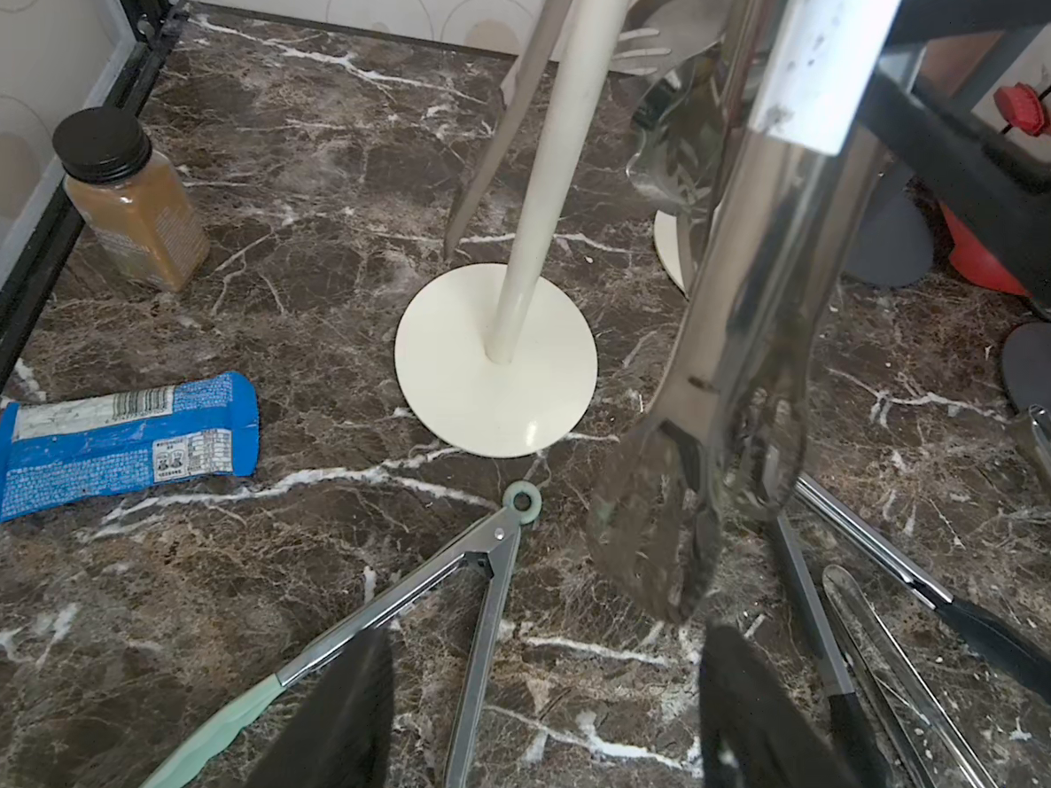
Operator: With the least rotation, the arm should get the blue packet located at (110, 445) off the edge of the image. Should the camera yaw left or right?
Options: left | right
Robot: right
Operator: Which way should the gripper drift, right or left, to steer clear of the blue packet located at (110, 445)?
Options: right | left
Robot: right
